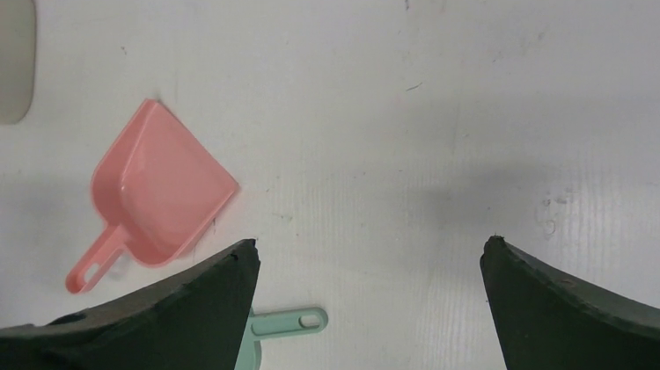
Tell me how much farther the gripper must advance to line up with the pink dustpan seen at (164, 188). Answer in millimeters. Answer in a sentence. The forward distance from the fingertips along the gripper's pointing direction to the pink dustpan seen at (164, 188) is 184 millimeters.
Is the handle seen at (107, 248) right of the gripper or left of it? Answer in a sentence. With respect to the fingers, the handle seen at (107, 248) is located on the left.
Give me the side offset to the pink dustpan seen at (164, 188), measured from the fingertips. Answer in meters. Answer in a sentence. The left/right gap between the gripper fingers and the pink dustpan seen at (164, 188) measures 0.22 meters left.
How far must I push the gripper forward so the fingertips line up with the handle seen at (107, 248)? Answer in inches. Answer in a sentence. The forward offset of the handle seen at (107, 248) from the gripper's fingertips along the tool axis is 6 inches.
